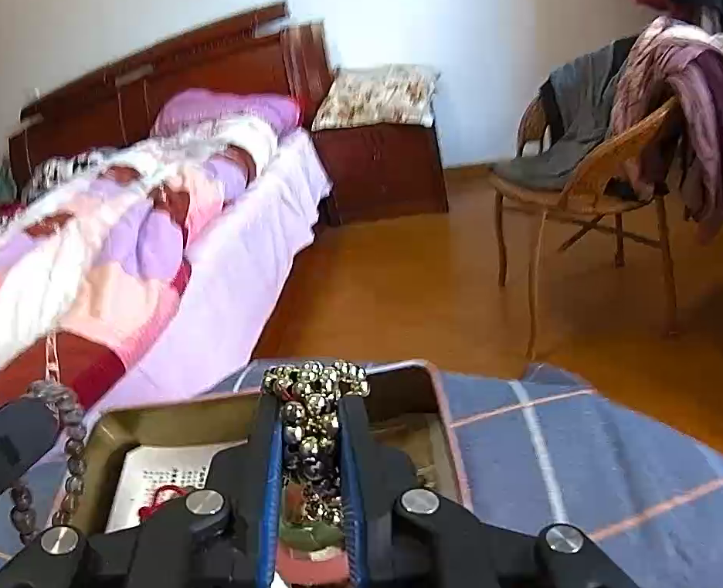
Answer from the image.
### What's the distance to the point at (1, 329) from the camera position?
The point at (1, 329) sits about 2.1 ft away.

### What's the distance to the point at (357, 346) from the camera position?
The point at (357, 346) sits about 4.5 ft away.

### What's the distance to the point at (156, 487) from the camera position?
The point at (156, 487) sits about 0.8 ft away.

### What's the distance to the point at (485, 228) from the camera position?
The point at (485, 228) sits about 6.0 ft away.

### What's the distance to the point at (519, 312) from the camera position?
The point at (519, 312) sits about 4.4 ft away.

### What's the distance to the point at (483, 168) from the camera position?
The point at (483, 168) sits about 7.4 ft away.

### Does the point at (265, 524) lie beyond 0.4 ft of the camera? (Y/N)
N

